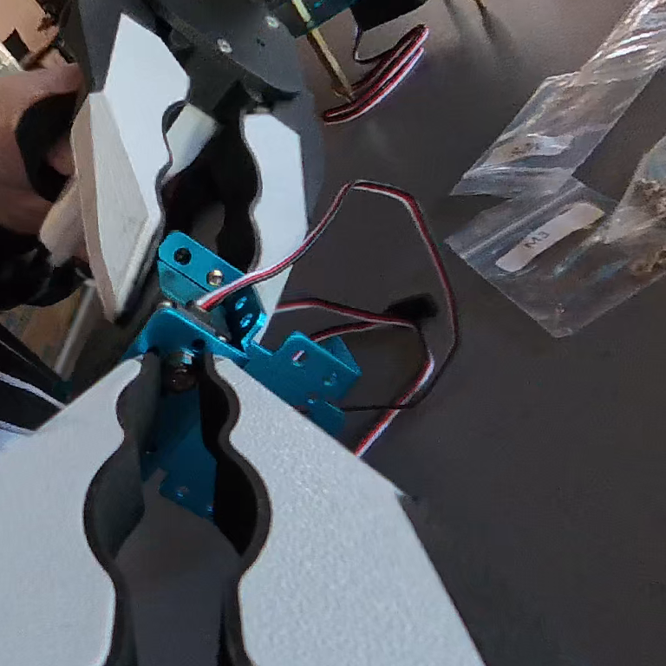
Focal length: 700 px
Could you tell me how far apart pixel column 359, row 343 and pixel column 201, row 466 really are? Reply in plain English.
It's about 10.6 cm.
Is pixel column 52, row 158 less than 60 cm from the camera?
Yes
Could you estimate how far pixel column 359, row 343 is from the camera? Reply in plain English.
About 24.3 cm.
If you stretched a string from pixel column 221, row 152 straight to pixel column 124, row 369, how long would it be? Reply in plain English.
My estimate is 12.7 cm.
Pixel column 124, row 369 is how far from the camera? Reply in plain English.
Looks like 11.9 cm.
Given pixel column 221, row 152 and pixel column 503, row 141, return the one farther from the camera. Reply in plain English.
The farther one is pixel column 503, row 141.
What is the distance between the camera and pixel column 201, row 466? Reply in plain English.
14.7 cm or so.
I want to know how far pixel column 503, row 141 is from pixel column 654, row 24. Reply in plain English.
Around 5.4 cm.
